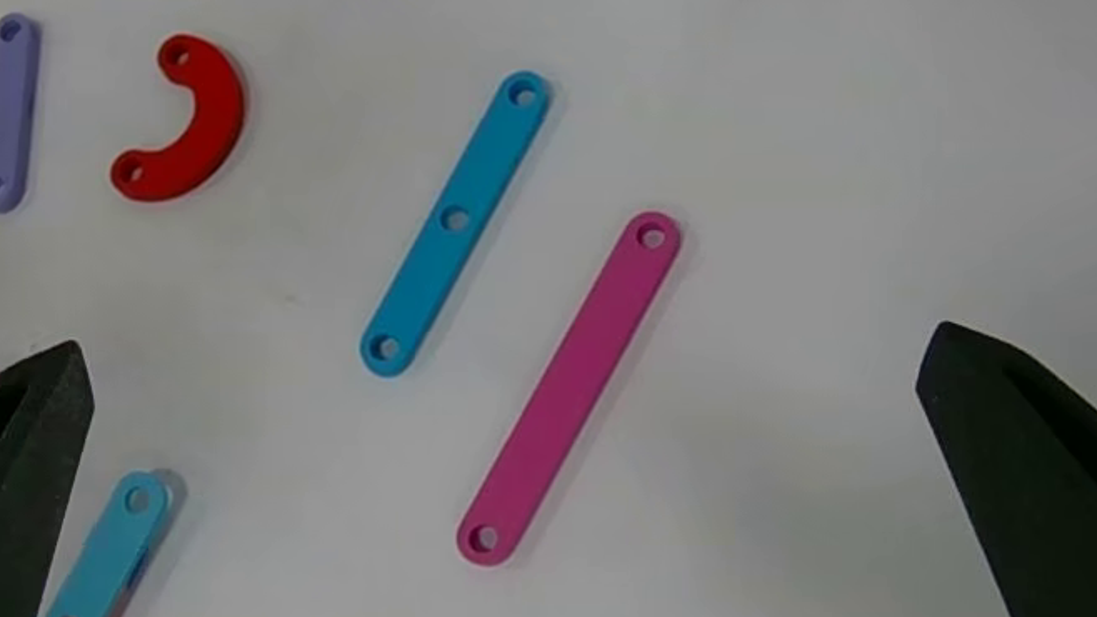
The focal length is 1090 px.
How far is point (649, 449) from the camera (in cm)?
34.6
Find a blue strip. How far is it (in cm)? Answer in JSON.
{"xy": [440, 250], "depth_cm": 37.5}
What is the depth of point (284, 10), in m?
0.426
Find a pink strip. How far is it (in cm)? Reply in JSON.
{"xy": [619, 300], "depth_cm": 35.4}
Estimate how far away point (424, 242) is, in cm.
37.7
